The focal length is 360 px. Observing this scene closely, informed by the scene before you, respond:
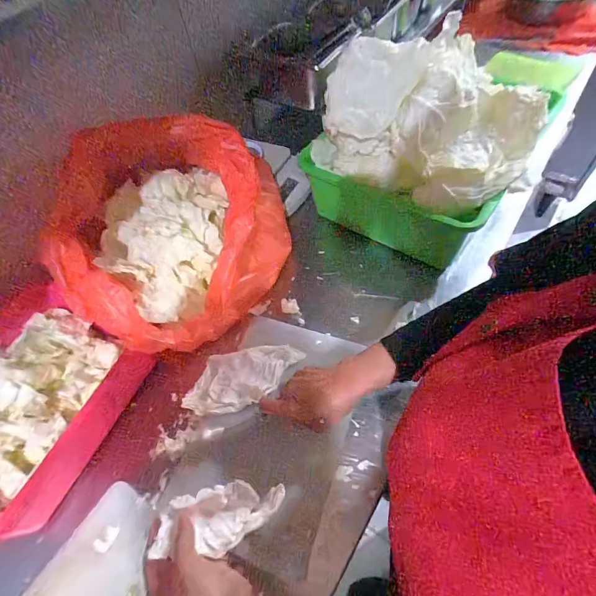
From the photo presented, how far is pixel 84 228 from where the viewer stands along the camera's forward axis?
0.585 m

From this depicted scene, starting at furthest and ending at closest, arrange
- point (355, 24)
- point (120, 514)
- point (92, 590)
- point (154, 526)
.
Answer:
point (355, 24)
point (120, 514)
point (92, 590)
point (154, 526)

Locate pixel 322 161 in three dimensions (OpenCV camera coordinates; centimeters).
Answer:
(4.1, -22.7, 59.7)

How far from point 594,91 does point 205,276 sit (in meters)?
1.260

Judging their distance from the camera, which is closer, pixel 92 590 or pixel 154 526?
pixel 154 526

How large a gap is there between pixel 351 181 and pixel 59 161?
1.436 feet

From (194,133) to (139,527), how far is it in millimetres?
533

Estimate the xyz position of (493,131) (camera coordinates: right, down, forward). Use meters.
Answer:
(0.277, -0.236, 0.509)

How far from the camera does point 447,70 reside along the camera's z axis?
0.445 m

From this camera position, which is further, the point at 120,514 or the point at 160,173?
the point at 160,173

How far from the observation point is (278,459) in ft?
1.515

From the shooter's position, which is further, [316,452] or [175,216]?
[175,216]

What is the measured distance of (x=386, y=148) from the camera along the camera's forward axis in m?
0.532

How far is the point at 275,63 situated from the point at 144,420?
59.5 cm

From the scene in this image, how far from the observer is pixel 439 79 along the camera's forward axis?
0.446 meters

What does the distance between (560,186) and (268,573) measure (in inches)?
68.93

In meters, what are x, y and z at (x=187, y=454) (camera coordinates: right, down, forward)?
(-0.142, 0.201, 0.463)

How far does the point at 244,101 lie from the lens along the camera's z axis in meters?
0.717

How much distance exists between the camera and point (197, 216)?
565mm

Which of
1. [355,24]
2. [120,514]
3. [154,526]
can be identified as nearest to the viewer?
[154,526]

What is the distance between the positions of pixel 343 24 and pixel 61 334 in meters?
0.695

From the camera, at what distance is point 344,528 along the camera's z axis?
418mm

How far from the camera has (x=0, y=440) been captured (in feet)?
1.454
